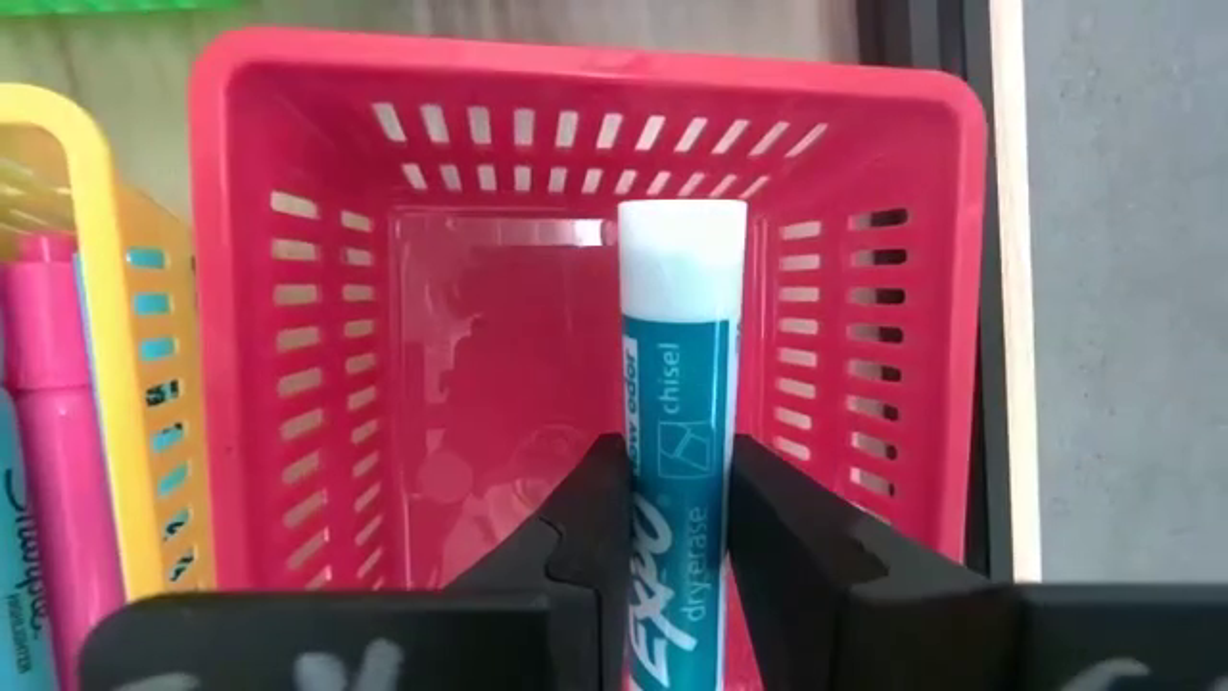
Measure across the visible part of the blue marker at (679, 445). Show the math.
Physical span ≈ 1.5 cm
Opposite edges: (626, 445), (732, 445)
Span in pixels = 732 - 626 = 106 px
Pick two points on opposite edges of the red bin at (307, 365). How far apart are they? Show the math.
Physical span ≈ 11.6 cm
Opposite edges: (202, 309), (977, 309)
Span in pixels = 977 - 202 = 775 px
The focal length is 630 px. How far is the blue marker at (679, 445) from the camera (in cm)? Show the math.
Depth = focal length · physical span / span in pixels = 630 · 1.5 / 106 = 8.9 cm
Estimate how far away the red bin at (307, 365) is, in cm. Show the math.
Depth = focal length · physical span / span in pixels = 630 · 11.6 / 775 = 9.4 cm
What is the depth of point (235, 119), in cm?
8.1
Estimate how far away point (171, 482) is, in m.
0.088
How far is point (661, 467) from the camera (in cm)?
8.6
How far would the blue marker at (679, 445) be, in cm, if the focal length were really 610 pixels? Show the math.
Depth = focal length · physical span / span in pixels = 610 · 1.5 / 106 = 8.6 cm
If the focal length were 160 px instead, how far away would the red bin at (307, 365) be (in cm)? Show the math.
Depth = focal length · physical span / span in pixels = 160 · 11.6 / 775 = 2.4 cm
